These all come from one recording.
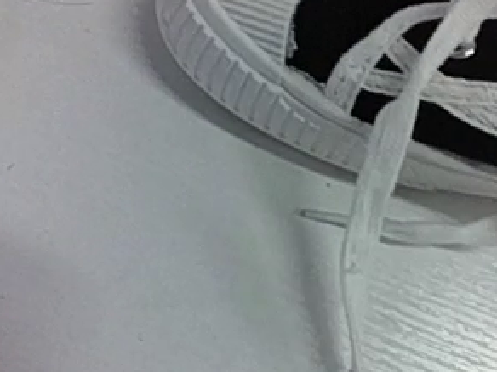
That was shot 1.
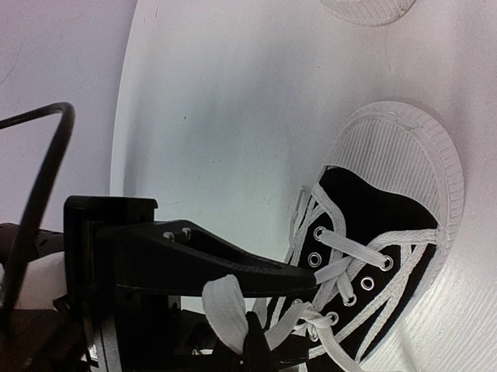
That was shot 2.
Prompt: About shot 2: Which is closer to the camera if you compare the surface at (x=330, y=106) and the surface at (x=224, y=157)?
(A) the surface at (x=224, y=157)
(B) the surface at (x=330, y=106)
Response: B

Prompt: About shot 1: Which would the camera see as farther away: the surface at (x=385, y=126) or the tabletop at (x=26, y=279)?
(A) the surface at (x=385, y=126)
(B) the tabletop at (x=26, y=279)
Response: B

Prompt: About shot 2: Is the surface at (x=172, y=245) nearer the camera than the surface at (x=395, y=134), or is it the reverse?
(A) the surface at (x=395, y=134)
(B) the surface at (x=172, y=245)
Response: B

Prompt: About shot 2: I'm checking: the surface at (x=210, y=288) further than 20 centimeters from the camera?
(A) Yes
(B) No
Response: B

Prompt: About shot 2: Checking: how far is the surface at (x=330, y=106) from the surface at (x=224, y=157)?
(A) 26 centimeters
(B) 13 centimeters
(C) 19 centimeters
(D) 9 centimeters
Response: B

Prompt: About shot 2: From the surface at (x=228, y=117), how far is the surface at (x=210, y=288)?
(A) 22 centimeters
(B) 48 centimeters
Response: A

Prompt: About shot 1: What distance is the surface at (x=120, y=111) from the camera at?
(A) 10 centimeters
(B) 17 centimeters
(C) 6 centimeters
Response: B

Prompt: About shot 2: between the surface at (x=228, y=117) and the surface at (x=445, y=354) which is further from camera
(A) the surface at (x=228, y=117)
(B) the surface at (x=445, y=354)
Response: A

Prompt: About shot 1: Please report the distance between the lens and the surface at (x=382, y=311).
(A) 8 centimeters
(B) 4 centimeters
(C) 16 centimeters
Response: C

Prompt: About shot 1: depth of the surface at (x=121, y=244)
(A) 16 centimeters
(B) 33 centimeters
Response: A

